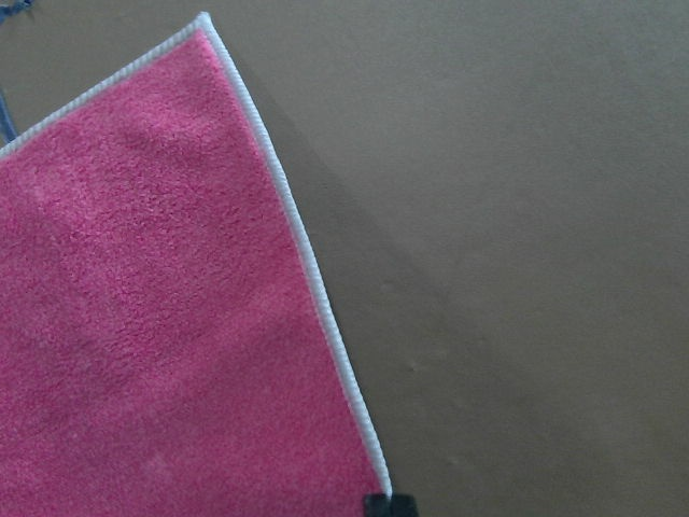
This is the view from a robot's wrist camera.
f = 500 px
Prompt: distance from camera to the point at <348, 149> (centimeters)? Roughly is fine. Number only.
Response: 22

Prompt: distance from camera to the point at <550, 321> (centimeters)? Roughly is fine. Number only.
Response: 20

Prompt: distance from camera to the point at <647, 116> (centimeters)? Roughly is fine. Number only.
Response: 20

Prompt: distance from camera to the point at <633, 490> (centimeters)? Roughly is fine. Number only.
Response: 19

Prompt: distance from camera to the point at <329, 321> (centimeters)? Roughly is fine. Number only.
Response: 21

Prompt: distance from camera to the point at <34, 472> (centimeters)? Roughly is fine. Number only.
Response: 24

